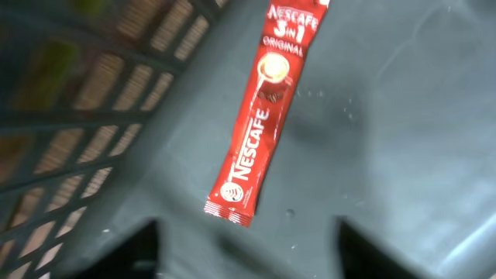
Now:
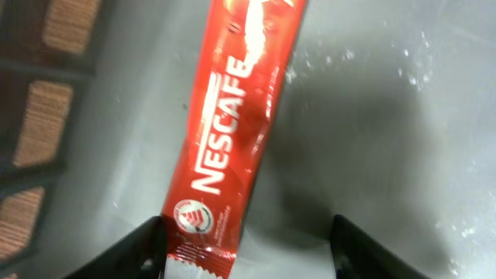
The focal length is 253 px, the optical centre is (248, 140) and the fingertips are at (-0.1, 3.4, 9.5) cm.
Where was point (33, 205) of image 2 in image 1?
[107, 137]
